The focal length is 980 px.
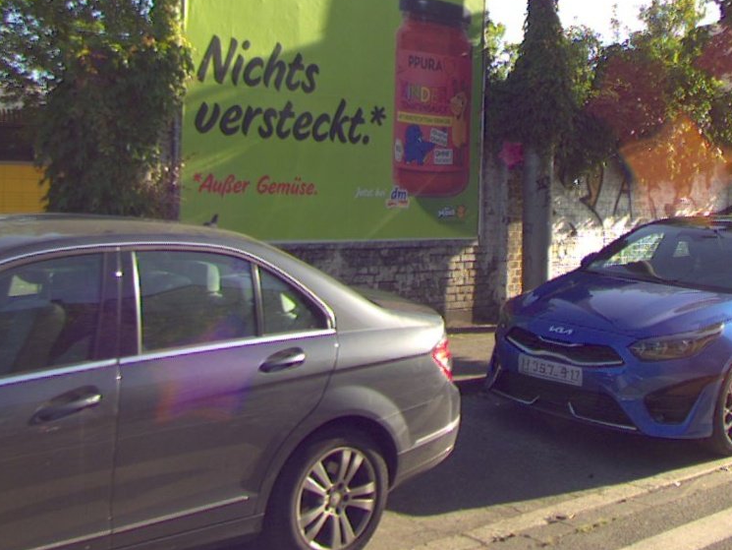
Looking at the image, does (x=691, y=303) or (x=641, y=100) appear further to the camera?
(x=641, y=100)

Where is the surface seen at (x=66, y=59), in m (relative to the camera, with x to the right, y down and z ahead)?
(-2.31, -1.60, 7.44)

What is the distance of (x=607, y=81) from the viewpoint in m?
11.4

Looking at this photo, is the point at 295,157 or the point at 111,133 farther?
the point at 295,157

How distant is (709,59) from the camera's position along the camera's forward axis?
1146 centimetres

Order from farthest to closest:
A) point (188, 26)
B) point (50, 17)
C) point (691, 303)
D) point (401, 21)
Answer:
point (50, 17) > point (401, 21) > point (188, 26) > point (691, 303)

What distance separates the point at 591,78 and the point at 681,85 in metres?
1.64

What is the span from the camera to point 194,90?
806cm

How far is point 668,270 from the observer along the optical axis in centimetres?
715

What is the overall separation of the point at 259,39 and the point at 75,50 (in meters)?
1.71

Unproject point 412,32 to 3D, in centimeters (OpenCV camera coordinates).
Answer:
(46, -230, 949)

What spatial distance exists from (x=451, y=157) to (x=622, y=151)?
9.31 feet

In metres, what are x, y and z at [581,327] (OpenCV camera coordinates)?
(1.39, 0.32, 6.33)

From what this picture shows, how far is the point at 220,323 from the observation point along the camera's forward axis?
4755mm

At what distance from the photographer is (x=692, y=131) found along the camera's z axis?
40.8 feet

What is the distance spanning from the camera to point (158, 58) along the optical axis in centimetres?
758

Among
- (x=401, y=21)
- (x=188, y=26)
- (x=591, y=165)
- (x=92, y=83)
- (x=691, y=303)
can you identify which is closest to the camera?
(x=691, y=303)

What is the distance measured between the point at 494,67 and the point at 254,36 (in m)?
3.02

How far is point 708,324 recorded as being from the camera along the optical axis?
6.08 meters

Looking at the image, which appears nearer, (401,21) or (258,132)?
(258,132)

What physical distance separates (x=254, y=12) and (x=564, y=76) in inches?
138

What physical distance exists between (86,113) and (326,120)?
93.1 inches

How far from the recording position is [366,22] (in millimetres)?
9110
